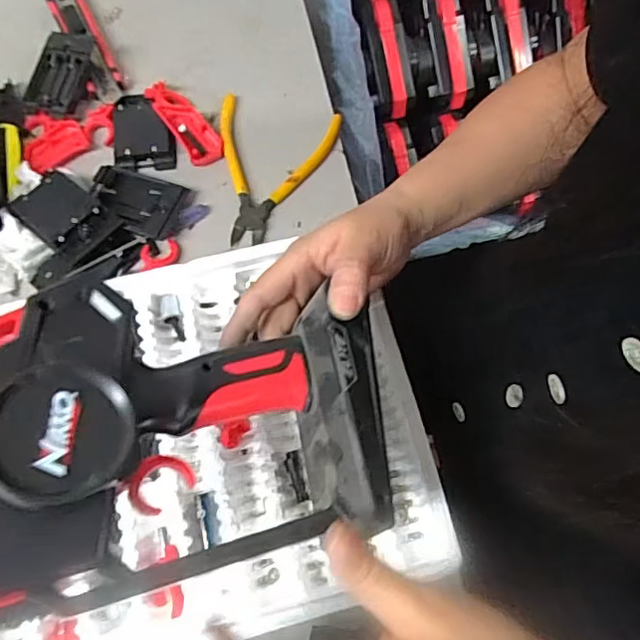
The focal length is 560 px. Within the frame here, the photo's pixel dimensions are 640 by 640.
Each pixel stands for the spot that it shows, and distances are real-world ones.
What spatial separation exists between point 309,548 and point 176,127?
0.361 metres

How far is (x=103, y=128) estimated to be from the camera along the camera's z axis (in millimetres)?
495

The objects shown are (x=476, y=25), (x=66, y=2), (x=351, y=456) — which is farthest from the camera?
(x=476, y=25)

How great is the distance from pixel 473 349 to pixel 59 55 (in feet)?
1.495

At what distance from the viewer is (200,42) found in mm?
539

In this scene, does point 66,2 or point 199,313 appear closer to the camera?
point 199,313

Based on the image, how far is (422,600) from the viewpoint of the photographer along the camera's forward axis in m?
0.234

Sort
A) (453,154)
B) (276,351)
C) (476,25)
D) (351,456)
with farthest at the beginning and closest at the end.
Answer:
(476,25) → (453,154) → (276,351) → (351,456)

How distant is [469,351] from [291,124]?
261 mm

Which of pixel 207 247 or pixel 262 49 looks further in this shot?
pixel 262 49

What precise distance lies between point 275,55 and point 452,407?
0.378 m

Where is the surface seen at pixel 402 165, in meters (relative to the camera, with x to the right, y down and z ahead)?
(0.103, -0.193, 0.689)

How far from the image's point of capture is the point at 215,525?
388mm

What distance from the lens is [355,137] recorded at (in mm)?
630

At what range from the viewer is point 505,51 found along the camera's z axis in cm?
69.0

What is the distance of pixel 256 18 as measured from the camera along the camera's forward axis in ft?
1.797

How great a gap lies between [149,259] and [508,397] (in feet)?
1.008

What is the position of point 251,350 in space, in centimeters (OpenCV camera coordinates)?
(-3.7, 1.6, 30.0)

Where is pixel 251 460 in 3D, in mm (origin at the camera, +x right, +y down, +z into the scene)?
(-49, 100, 405)

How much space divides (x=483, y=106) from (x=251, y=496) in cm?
33.3

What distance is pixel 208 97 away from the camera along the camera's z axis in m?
0.524

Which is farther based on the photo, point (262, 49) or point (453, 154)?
point (262, 49)

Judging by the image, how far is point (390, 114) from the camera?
68.2 cm
